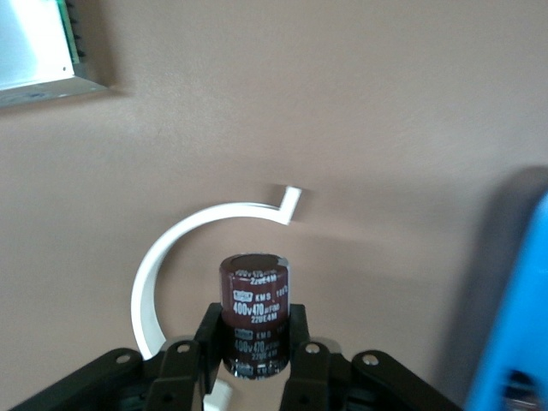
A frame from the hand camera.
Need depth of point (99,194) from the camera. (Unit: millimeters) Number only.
248
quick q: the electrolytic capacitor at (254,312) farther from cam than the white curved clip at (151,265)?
no
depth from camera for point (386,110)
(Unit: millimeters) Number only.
229
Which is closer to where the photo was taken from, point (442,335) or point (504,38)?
point (504,38)
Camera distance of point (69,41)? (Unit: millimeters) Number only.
197
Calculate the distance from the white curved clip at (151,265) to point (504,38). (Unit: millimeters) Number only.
284
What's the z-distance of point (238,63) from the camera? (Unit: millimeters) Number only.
228
